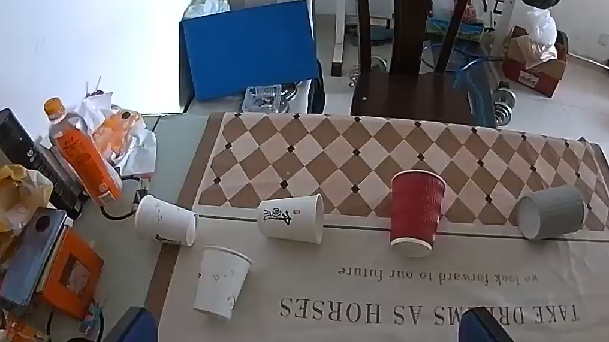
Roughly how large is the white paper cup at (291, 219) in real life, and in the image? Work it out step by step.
Actual span ≈ 9.7 cm
Edges: (257, 219), (323, 219)
Span in pixels = 323 - 257 = 66 px
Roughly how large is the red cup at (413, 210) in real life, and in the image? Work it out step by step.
Actual span ≈ 12.9 cm
Edges: (407, 256), (420, 170)
Span in pixels = sqrt((420 - 407)^2 + (256 - 170)^2) = 87 px
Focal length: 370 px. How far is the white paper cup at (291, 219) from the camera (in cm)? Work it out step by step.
Depth = focal length * actual span / span in pixels = 370 * 9.7 / 66 = 54.4 cm
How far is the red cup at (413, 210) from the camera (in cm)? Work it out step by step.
Depth = focal length * actual span / span in pixels = 370 * 12.9 / 87 = 54.9 cm
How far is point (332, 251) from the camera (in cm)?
55.6
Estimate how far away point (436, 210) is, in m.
0.521
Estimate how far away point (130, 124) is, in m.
0.686
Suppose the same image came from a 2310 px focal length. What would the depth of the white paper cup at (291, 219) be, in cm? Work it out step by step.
Depth = focal length * actual span / span in pixels = 2310 * 9.7 / 66 = 339.5 cm
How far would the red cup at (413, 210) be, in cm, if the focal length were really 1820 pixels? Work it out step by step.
Depth = focal length * actual span / span in pixels = 1820 * 12.9 / 87 = 269.9 cm
